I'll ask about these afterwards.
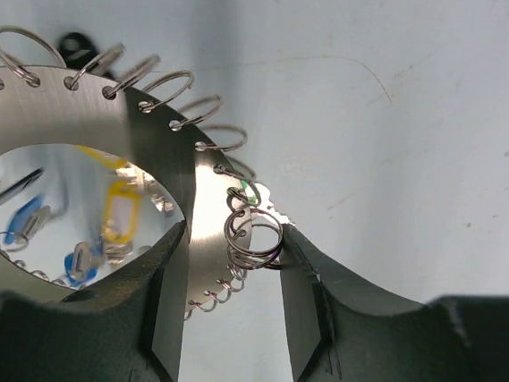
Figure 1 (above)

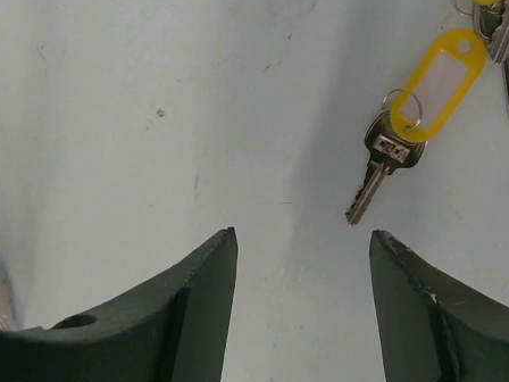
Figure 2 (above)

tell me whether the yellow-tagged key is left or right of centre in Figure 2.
right
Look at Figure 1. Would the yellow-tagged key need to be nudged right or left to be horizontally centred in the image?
right
